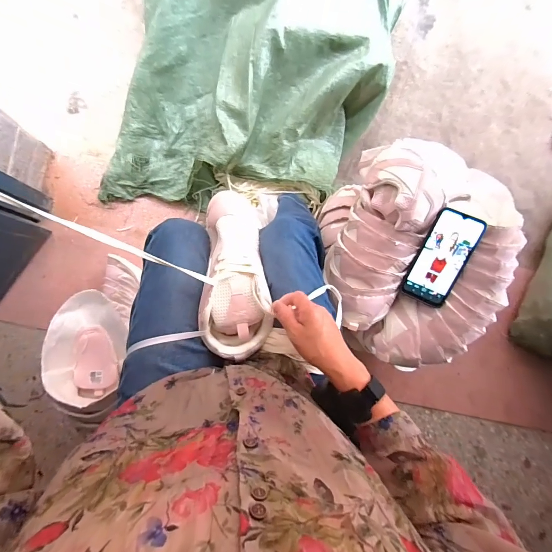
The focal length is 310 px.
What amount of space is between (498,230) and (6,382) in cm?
119.5

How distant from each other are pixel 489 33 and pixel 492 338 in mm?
1072

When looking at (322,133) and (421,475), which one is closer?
(421,475)

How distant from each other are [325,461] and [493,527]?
199 mm

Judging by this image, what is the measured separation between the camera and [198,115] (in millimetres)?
857

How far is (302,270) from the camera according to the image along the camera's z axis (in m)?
0.474

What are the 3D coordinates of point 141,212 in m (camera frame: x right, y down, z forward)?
(-0.393, -0.188, 0.897)

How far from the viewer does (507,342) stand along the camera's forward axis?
97.0 centimetres

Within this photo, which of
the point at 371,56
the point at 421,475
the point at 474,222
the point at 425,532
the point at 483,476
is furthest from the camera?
the point at 483,476

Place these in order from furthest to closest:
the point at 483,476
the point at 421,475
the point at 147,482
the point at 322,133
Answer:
the point at 483,476 → the point at 322,133 → the point at 421,475 → the point at 147,482

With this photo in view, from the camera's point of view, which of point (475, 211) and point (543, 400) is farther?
point (543, 400)

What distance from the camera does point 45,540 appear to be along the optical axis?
0.574 ft

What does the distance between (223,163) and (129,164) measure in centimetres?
29.0

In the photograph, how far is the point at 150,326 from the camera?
435 mm

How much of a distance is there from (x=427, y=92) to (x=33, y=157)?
127.7 cm

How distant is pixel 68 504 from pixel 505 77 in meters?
1.610

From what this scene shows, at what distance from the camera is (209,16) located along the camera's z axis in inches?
30.81

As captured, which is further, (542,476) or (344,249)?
(542,476)

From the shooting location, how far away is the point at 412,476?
308 mm

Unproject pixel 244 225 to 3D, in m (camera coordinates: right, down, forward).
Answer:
(-0.050, -0.080, 0.480)

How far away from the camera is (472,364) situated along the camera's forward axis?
3.201 feet

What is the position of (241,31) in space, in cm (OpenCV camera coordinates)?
(-8.5, -60.7, 75.9)

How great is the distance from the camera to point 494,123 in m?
1.163
